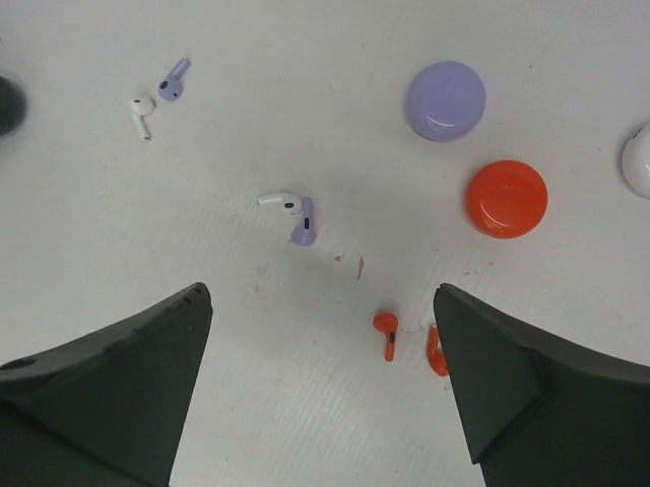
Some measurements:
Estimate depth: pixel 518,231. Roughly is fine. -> Around 24 cm.
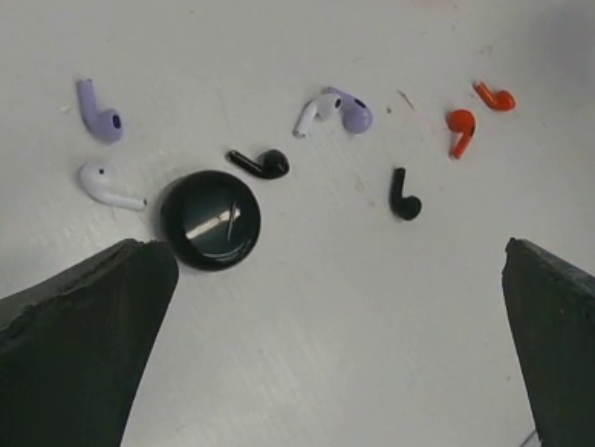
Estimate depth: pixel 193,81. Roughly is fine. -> Around 31 cm.
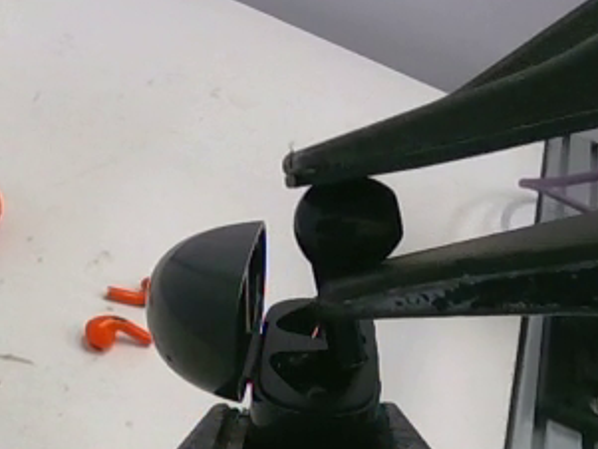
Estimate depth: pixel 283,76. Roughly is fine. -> Around 66 cm.
